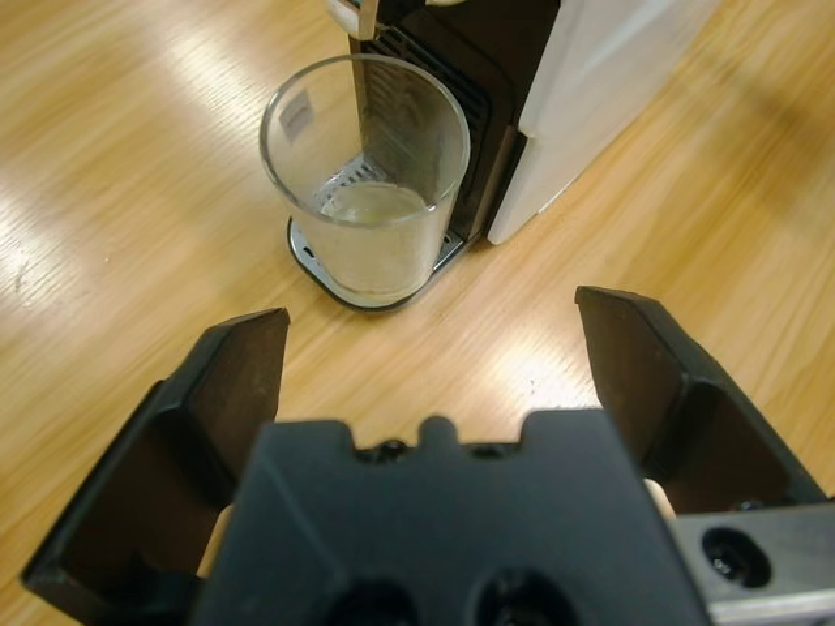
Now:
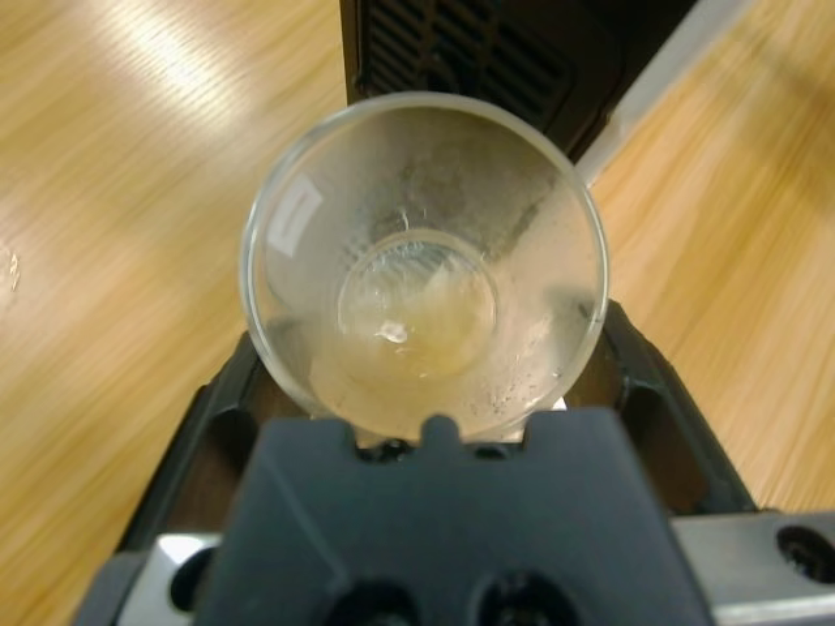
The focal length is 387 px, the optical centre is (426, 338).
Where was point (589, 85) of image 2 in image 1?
[500, 110]
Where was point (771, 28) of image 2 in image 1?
[744, 56]
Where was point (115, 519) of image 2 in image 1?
hidden
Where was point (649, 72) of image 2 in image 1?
[530, 101]
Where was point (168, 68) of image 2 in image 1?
[230, 101]
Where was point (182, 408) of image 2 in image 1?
hidden
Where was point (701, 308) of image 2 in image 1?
[655, 294]
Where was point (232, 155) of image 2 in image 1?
hidden
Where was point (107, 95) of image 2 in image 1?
[183, 121]
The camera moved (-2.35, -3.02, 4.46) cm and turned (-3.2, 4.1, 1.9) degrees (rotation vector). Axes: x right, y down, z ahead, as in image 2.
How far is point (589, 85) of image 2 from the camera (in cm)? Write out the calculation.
Match in image 1: (500, 110)
Lens distortion: small
Without the rotation = (500, 110) rotated by (3.2, -4.1, -1.9) degrees = (466, 81)
Shift in x = 466 - 589 = -123 px
Pixels from centre = 466 - 426 = 40 px
Depth = (focal length × move right - pixels from centre × move ahead) / shift = (387 × (-2.35) - 40 × 4.46) / (-123) = (-909.45 - 178.4) / (-123) = -1087.85 / (-123) = 8.8 cm
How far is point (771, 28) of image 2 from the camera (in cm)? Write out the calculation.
Match in image 1: (744, 56)
Lens distortion: too large to triangulate
Depth ≈ 27.9 cm
